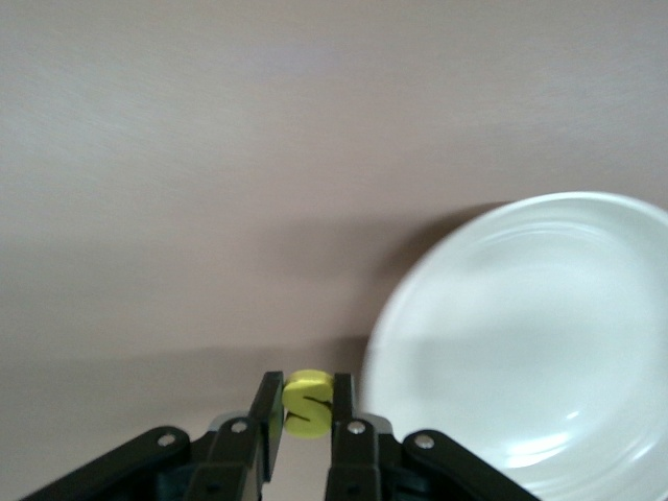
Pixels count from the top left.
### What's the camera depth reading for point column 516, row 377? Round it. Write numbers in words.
twenty-two centimetres

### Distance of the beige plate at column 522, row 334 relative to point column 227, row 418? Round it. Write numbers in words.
sixteen centimetres

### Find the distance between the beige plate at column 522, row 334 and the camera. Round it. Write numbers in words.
twenty-two centimetres

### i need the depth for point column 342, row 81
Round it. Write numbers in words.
twenty centimetres

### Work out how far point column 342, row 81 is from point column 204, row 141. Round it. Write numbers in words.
seven centimetres

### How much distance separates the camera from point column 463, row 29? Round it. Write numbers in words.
twenty centimetres

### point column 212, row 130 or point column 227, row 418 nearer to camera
point column 227, row 418

